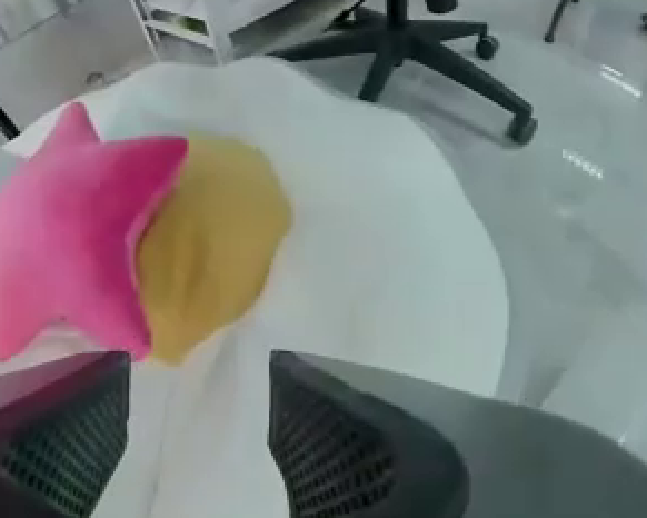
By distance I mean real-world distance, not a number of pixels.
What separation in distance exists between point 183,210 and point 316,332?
22.7cm

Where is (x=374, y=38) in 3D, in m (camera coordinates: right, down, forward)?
(0.151, -0.496, 0.714)

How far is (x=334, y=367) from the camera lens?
0.106 meters

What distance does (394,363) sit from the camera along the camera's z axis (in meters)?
0.281

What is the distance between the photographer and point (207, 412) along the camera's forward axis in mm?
302

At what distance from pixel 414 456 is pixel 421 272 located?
0.261 meters

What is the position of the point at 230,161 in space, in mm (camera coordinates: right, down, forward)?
(-121, -131, 431)

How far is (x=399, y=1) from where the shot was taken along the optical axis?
2.168 ft

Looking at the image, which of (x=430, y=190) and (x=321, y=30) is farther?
(x=321, y=30)

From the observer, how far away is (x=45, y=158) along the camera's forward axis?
0.975 feet

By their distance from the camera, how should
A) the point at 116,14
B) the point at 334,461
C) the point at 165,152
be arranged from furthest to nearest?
1. the point at 116,14
2. the point at 165,152
3. the point at 334,461

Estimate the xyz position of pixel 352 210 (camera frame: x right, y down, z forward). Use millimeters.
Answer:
(31, -50, 367)

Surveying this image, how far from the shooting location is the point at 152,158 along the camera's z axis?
0.331m

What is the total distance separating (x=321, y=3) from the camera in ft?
3.773

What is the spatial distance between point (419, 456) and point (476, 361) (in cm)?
24.0

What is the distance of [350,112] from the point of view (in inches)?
17.14

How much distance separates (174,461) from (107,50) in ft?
4.764

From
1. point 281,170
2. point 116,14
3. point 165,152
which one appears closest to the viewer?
point 165,152

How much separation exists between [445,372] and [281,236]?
8.16 inches

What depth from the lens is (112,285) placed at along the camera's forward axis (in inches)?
11.33

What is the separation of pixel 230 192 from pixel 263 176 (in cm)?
4.8

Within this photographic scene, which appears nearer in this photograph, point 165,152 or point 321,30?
point 165,152

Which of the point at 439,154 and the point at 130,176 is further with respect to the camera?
the point at 439,154
